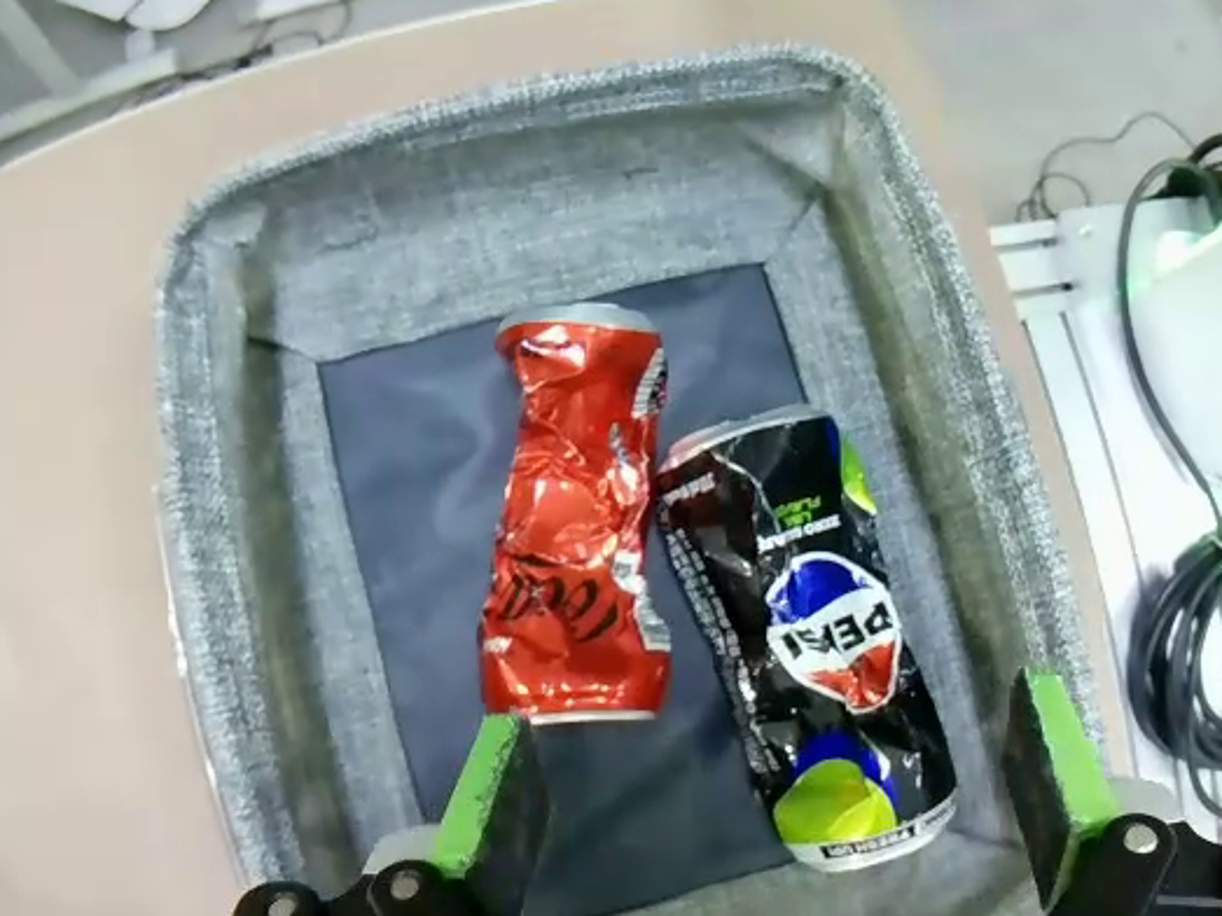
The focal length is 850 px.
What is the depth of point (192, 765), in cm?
26.4
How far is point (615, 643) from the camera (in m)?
0.23
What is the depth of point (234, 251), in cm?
23.6
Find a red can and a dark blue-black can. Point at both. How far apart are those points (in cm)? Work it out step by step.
Red can: pixel (580, 517), depth ≈ 23.6 cm
Dark blue-black can: pixel (814, 636), depth ≈ 22.6 cm
Offset in the image plane ≈ 7.2 cm
Depth offset = 23.6 - 22.6 = 1.0 cm
Distance = √(offset in the image plane² + depth offset²) = √(7.2² + 1.0²) = 7.3 cm
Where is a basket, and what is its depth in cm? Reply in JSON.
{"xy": [241, 410], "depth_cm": 23.7}
